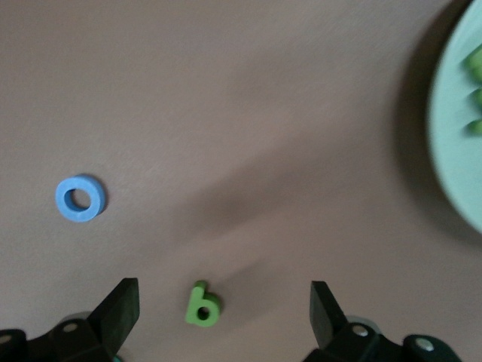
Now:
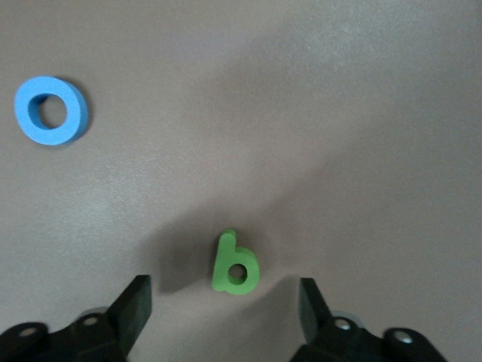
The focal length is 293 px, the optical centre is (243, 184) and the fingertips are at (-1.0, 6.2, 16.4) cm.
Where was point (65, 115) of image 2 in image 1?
[90, 201]
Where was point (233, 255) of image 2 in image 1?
[201, 300]
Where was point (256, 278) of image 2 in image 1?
[216, 317]
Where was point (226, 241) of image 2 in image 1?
[196, 292]
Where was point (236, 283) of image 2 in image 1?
[202, 319]
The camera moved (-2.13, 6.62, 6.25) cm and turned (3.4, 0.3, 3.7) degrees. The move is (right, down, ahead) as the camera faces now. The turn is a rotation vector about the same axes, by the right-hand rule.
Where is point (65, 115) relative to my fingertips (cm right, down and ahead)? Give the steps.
Match in image 1: (90, 201)
Lens distortion: small
Corrected for the turn = (90, 201) rotated by (-3.4, -0.3, -3.7) degrees = (89, 229)
Parallax in y = 229 - 115 = 114 px
Pixels from centre = 229 - 184 = 45 px
Depth = (focal length * move down - pixels from centre * move ahead) / parallax = (293 * 6.62 - 45 * 6.25) / 114 = (1939.66 - 281.25) / 114 = 1658.41 / 114 = 14.5 cm
Right of the camera = (x - centre x) * depth / focal length = (65 - 243) * 14.5 / 293 = -8.8 cm
Down from the camera = (y - centre y) * depth / focal length = (115 - 184) * 14.5 / 293 = -3.4 cm
Offset = (right, down, depth) - fingertips = (-8.8, -3.4, 14.5) - (-1.0, 6.2, 16.4) = (-7.8, -9.6, -1.9) cm
Would the fingertips close on that exact spot? no
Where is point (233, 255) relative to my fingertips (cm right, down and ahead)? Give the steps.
Match in image 1: (201, 300)
Lens distortion: small
Corrected for the turn = (201, 300) rotated by (-3.4, -0.3, -3.7) degrees = (207, 323)
Parallax in y = 323 - 255 = 68 px
Pixels from centre = 323 - 184 = 139 px
Depth = (focal length * move down - pixels from centre * move ahead) / parallax = (293 * 6.62 - 139 * 6.25) / 68 = (1939.66 - 868.75) / 68 = 1070.91 / 68 = 15.7 cm
Right of the camera = (x - centre x) * depth / focal length = (233 - 243) * 15.7 / 293 = -0.5 cm
Down from the camera = (y - centre y) * depth / focal length = (255 - 184) * 15.7 / 293 = 3.8 cm
Offset = (right, down, depth) - fingertips = (-0.5, 3.8, 15.7) - (-1.0, 6.2, 16.4) = (0.5, -2.4, -0.7) cm
Would the fingertips close on that exact spot? no
